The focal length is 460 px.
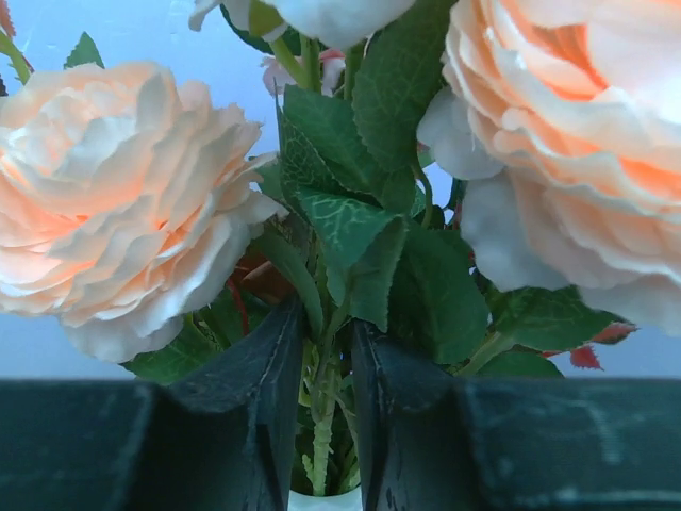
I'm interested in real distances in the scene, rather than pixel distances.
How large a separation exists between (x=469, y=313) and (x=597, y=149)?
0.056 meters

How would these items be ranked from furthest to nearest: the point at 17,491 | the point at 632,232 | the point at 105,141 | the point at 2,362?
the point at 2,362 > the point at 105,141 > the point at 632,232 > the point at 17,491

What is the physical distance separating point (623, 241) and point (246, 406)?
6.1 centimetres

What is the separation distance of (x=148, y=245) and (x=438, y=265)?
0.066 m

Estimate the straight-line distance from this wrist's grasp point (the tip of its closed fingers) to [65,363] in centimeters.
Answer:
32.0

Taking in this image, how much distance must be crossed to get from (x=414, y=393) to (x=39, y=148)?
0.087m

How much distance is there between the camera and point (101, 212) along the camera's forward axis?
95 mm

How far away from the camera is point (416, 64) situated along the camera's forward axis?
3.55 inches

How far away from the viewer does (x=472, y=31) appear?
7.2 cm

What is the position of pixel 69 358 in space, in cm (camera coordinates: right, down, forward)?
(-22.2, 8.4, 37.1)

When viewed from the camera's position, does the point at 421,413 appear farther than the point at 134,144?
No

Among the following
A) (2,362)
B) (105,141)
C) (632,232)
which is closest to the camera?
(632,232)

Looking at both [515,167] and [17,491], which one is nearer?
[17,491]

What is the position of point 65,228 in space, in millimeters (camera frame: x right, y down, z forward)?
(-58, -6, 95)

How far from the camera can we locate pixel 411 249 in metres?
0.109

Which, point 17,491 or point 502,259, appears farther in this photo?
point 502,259

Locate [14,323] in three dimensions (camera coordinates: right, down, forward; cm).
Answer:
(-24.5, 5.1, 34.0)

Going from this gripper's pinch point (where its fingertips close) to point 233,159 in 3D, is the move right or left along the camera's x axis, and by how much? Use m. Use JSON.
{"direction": "left", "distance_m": 0.020}

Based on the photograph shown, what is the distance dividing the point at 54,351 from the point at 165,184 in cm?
34.1

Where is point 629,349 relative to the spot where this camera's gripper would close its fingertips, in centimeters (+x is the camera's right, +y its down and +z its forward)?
(25.1, 6.3, 24.2)

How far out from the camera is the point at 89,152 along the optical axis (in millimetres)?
92

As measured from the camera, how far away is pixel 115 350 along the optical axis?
0.355ft

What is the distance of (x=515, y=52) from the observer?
67 mm

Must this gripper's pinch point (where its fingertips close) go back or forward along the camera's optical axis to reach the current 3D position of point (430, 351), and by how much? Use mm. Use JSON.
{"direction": "back", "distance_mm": 35}

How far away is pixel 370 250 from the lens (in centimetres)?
10.2

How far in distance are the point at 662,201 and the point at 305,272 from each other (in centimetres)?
8.4

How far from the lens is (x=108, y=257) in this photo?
0.096 m
